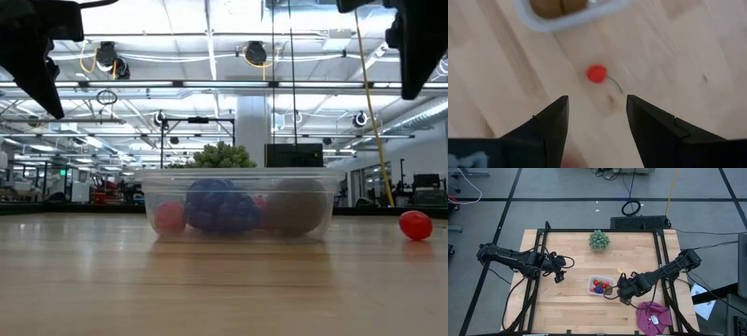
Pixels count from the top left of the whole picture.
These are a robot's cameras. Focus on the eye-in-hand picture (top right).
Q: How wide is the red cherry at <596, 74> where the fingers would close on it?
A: 2.6 cm
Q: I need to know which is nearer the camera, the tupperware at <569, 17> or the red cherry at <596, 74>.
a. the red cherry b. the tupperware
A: b
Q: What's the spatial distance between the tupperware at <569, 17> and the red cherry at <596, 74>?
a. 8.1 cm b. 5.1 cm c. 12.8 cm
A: a
